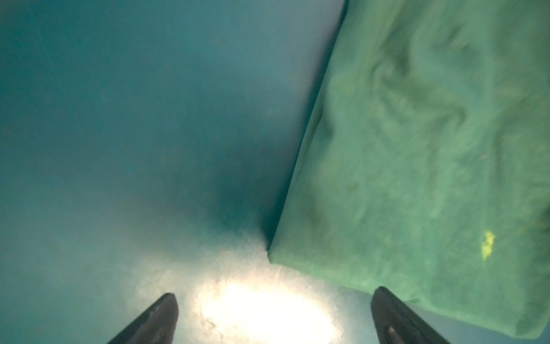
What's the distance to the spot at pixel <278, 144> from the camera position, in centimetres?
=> The z-distance from the camera to the spot at pixel <278, 144> is 15.3 centimetres.
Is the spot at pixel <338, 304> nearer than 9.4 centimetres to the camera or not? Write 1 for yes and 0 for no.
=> 0
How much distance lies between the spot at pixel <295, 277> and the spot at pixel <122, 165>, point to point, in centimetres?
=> Straight-line distance, the spot at pixel <295, 277> to the spot at pixel <122, 165>: 15.2 centimetres.
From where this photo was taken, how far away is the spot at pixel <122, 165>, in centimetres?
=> The spot at pixel <122, 165> appears at a camera distance of 13.6 centimetres.
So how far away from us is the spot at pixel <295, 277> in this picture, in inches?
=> The spot at pixel <295, 277> appears at a camera distance of 6.2 inches.
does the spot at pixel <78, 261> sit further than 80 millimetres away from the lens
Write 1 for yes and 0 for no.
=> 1
